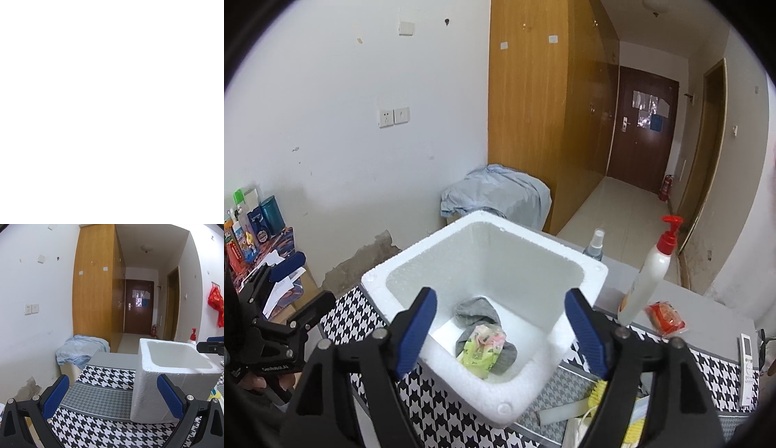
Operator: Need to know the nearer one: the small red packet at <666, 319> or the crumpled pale blue cloth at <496, 193>.
Robot: the small red packet
Operator: Could you figure out which of the small spray bottle at <595, 243> and the surface at <514, 135> is farther away?
Robot: the surface at <514, 135>
Operator: how far away is the white foam box at <529, 280> from the camera in this shot
Robot: around 25.4 centimetres
Operator: What's the difference between how far the surface at <509, 233> is and how far the surface at <457, 391> is from the camera?
Robot: around 14.2 centimetres
Operator: Find the distance between the green-and-pink plastic packet at <483, 352> and the camera.
Robot: around 21.2 centimetres
Operator: Estimate how far the green-and-pink plastic packet at <483, 352> lies from the small red packet at <666, 319> in the physical scene.
Robot: around 32.2 centimetres
